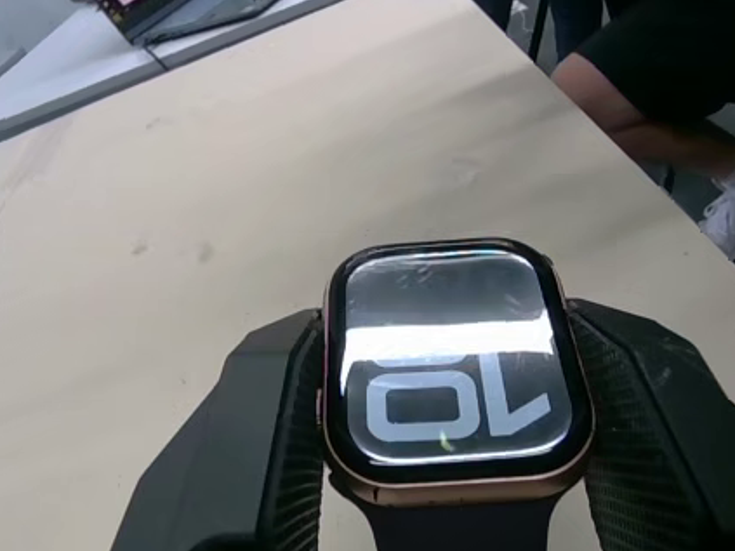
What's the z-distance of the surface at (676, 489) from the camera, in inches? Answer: About 2.4 in from the camera.
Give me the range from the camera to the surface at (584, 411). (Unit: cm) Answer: Approximately 8.4 cm.
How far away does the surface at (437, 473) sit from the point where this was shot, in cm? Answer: 8.1 cm or so.
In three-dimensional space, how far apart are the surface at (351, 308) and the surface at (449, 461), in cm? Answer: ~2.8 cm
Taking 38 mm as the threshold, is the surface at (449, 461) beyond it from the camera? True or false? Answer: True
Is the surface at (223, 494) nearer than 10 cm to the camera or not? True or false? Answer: True
